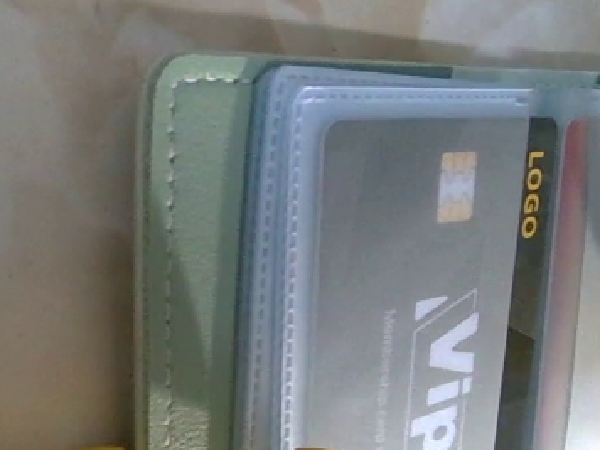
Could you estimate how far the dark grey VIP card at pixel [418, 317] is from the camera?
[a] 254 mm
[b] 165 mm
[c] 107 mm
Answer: c
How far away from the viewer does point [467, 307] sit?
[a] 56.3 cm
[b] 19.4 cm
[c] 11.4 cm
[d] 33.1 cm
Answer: c
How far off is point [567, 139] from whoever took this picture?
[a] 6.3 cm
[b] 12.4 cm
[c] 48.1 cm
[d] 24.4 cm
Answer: b
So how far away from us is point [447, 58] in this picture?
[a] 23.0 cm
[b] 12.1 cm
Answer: b
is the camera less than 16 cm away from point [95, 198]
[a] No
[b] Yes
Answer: b
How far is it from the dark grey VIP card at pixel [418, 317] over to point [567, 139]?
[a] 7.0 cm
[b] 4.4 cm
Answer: b
